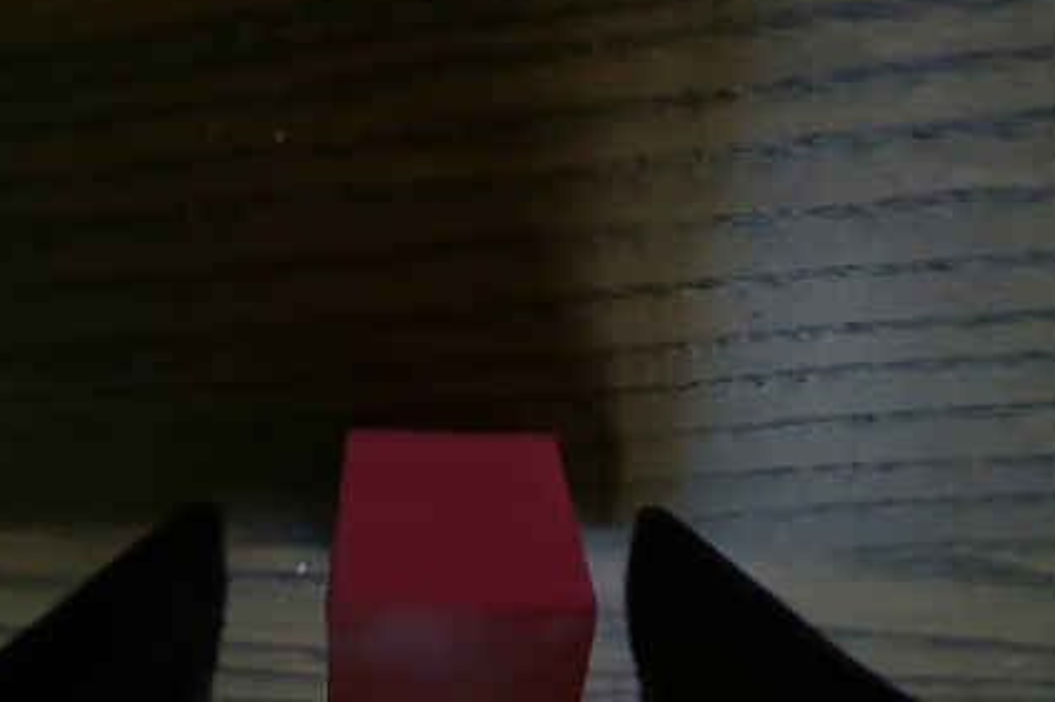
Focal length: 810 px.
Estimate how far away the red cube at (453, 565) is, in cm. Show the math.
Actual size ≈ 2.4 cm
Opposite edges: (333, 565), (586, 565)
Size in pixels = 586 - 333 = 253 px
Distance = focal length × actual size / size in pixels = 810 × 2.4 / 253 = 7.7 cm
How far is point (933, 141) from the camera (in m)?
0.083
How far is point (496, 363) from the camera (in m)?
0.094
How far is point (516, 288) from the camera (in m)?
0.090
